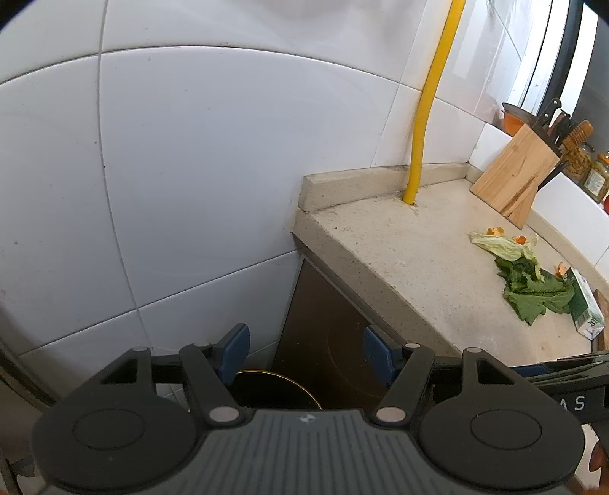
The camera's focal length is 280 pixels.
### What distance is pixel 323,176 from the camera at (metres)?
Depth: 0.310 metres.

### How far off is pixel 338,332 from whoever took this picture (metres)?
It's about 0.379 metres away.

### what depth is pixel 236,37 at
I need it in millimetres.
It's roughly 151 millimetres from the lens.

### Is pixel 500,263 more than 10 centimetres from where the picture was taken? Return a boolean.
true

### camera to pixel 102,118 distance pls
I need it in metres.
I'd say 0.132 metres.

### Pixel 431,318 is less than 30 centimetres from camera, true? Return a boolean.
true

